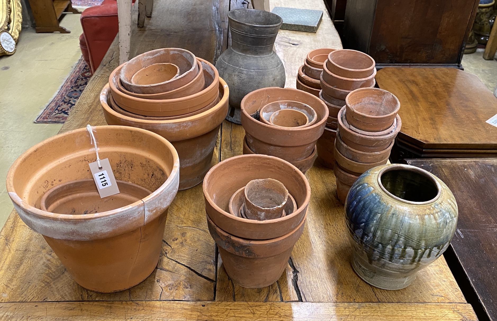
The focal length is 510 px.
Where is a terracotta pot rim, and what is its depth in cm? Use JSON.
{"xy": [90, 215], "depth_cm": 84.9}
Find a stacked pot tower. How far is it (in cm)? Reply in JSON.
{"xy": [170, 105], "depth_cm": 114.5}
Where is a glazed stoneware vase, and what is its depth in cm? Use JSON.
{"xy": [398, 223], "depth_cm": 93.1}
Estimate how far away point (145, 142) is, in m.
1.079
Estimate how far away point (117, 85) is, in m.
1.218
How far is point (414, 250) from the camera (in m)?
0.940
